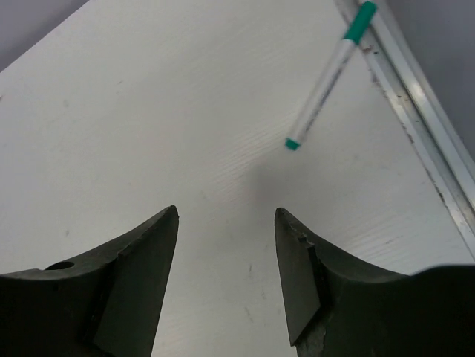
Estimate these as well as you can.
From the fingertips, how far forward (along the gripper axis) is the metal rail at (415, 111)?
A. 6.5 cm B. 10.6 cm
B. 10.6 cm

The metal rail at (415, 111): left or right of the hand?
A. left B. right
B. right

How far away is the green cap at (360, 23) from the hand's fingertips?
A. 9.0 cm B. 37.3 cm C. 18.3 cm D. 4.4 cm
C. 18.3 cm

